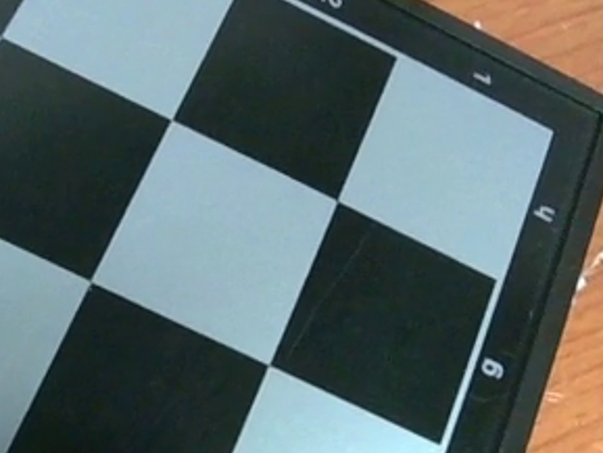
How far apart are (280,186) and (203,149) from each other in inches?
0.57

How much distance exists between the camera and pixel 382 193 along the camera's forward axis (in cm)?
14.6

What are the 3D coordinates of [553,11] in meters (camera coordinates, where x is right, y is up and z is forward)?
(0.055, 0.047, 0.191)

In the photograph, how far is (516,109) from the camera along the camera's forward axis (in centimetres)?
16.0

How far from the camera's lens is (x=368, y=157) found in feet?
0.485

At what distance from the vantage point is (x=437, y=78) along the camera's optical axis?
15.7cm

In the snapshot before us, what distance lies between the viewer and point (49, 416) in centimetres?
11.8

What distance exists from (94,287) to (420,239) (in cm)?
5.7

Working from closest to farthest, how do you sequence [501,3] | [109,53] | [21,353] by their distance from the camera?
[21,353] → [109,53] → [501,3]

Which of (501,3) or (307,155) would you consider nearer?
(307,155)

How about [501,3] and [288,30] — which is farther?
[501,3]

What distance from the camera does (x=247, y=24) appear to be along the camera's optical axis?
5.88 inches

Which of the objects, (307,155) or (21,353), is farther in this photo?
(307,155)

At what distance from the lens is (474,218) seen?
150 mm

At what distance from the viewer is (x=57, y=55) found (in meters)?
0.137

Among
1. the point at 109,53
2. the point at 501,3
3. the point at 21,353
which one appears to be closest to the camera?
the point at 21,353

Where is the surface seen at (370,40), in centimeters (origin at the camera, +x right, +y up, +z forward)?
(1.2, 3.4, 15.6)

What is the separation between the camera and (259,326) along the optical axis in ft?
0.434

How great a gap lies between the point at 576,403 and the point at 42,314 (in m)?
0.104

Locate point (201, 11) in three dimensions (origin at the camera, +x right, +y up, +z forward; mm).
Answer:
(-18, 38, 148)

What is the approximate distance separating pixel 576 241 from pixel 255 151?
6.1 centimetres

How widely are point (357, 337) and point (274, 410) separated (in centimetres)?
1.9

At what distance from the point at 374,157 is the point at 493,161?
0.023 metres
